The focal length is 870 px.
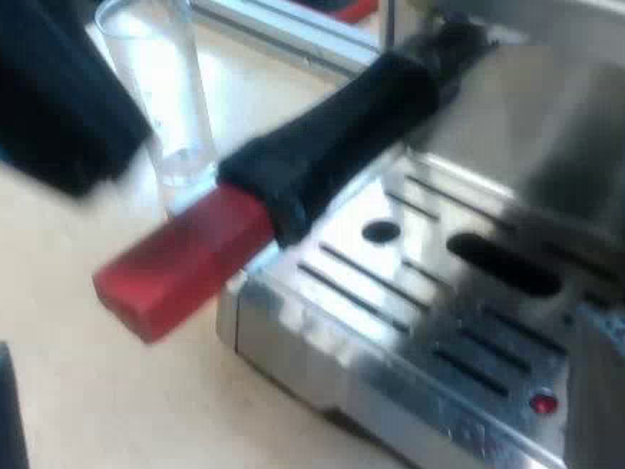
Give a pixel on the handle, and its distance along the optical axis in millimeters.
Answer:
(347,136), 312 millimeters

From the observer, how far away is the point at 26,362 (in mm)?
460

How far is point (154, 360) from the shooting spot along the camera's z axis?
45.1 centimetres

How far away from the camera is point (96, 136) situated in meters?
0.19

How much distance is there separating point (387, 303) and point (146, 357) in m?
0.14

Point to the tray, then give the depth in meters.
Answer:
(439, 320), 0.376 meters

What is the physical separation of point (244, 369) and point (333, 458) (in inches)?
2.71

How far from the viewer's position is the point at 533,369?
1.155ft

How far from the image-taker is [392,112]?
0.33 m

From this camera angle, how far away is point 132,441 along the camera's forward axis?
416mm

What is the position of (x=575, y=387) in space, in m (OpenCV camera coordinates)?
(0.031, 0.018, 0.106)

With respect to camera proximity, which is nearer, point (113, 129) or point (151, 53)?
point (113, 129)

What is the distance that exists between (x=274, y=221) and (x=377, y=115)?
0.215 ft

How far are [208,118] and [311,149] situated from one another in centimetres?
25.5

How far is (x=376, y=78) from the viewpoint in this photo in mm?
335

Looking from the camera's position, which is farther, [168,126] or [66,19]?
[168,126]

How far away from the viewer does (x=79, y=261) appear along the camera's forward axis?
1.681 feet

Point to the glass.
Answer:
(161, 78)

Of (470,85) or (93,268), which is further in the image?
(93,268)

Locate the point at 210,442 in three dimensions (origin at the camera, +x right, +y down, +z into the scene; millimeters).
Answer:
(-48, 97, 411)
